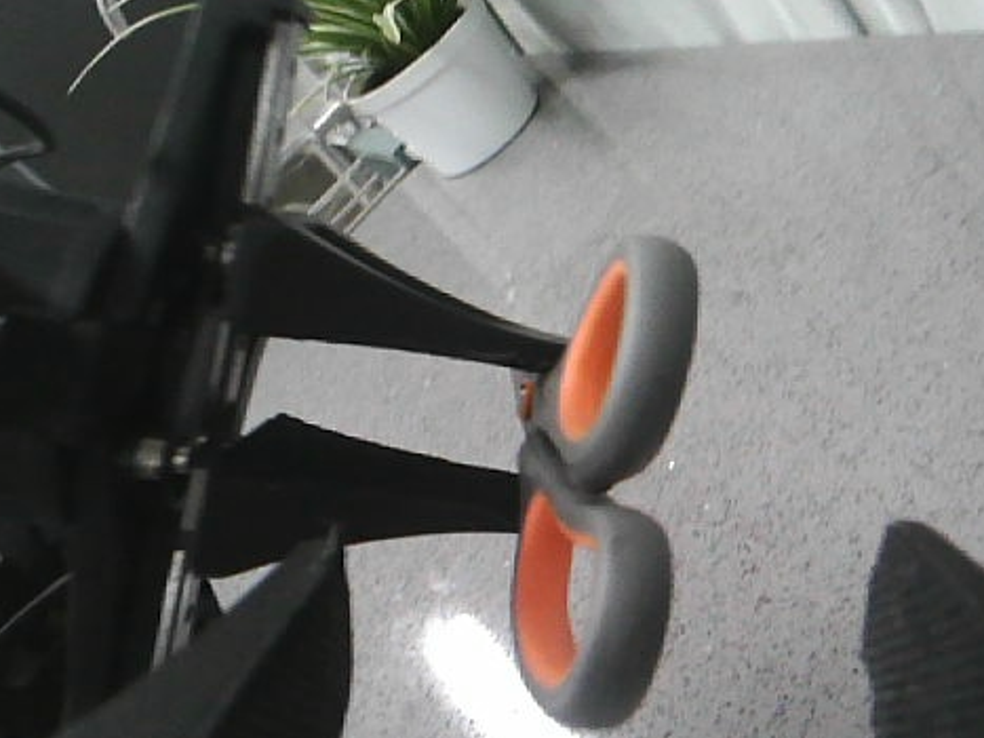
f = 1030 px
> quick one: in the image, would the scissors go down or up to get to the white pot @ (464, 100)?
up
> Is the white pot @ (464, 100) too wide relative to a 30 cm gripper opening?
no
> Which is true of the scissors compared with the white pot @ (464, 100): it is farther from the camera, or it is closer to the camera?
closer
